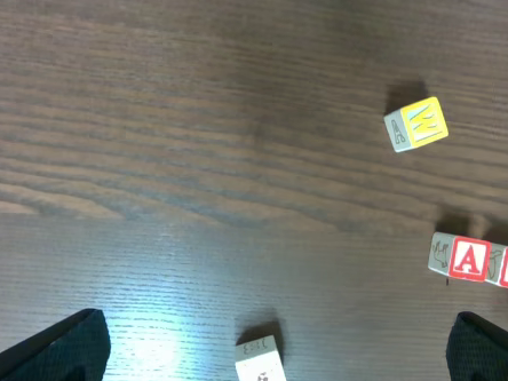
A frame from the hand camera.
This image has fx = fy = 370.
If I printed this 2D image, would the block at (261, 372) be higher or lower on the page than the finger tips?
lower
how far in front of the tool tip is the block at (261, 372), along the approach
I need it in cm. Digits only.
10.5
